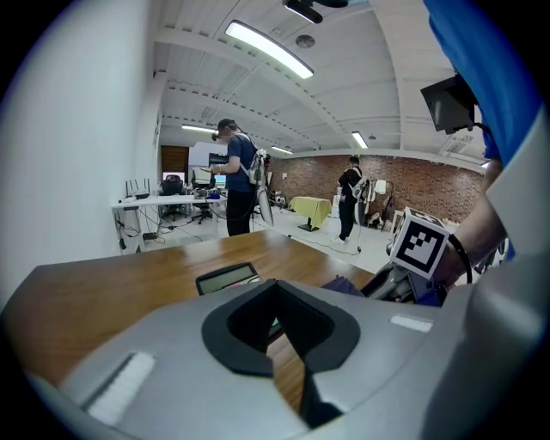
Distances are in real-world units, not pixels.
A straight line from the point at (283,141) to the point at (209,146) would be 10 ft long.
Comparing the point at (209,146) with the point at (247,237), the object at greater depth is the point at (209,146).
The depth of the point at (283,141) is 16 ft.
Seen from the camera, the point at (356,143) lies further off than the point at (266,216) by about 9 ft.
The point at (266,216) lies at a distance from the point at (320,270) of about 3 ft.
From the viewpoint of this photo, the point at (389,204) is 10 ft away.
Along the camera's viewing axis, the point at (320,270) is 1 ft out.
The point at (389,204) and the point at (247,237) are 15 ft apart.
